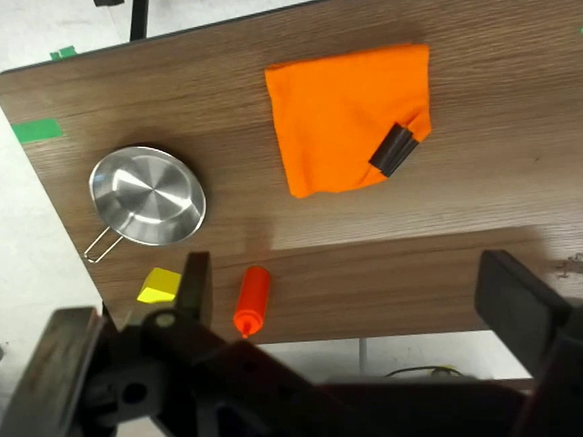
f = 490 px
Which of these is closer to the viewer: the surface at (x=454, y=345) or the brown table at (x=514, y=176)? The brown table at (x=514, y=176).
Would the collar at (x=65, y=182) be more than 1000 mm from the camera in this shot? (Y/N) No collar in view, so I can't say.
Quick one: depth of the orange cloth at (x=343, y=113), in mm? About 510 mm.
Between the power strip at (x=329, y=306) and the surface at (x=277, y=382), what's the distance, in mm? I can't answer that: there isn't a power strip in the photo.
